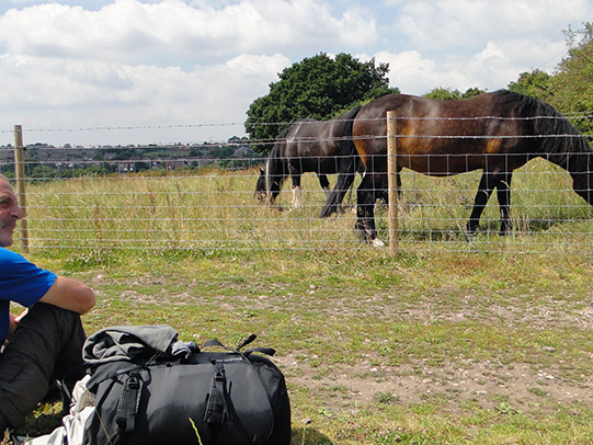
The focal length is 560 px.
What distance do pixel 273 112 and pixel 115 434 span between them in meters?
36.6

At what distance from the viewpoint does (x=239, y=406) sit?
98.5 inches

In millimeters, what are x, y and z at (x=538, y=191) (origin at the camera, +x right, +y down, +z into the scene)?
(3498, -459, 8333)

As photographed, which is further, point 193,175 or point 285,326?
point 193,175

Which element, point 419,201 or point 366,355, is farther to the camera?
point 419,201

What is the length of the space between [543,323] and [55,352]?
4.06 meters

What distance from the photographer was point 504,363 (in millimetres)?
4194

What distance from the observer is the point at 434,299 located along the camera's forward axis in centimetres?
576

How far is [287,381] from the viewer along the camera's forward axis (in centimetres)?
380

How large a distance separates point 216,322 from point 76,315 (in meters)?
2.20

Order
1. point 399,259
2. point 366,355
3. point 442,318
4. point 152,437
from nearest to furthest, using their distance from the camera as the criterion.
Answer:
point 152,437, point 366,355, point 442,318, point 399,259

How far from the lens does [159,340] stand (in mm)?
2745

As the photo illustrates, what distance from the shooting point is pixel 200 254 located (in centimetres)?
747

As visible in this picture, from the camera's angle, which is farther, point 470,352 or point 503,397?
point 470,352

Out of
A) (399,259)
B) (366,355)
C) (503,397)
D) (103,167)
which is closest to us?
(503,397)

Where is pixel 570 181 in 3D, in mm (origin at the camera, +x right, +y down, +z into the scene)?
(4275, -650, 9025)

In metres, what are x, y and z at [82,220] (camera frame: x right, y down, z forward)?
(-3.09, -0.02, 7.93)

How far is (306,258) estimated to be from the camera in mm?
7135

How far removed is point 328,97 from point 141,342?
3597 cm

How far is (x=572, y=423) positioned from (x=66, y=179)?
293 inches

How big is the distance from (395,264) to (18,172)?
17.3 feet

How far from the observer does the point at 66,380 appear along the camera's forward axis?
293 centimetres

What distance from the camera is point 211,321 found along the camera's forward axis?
504cm
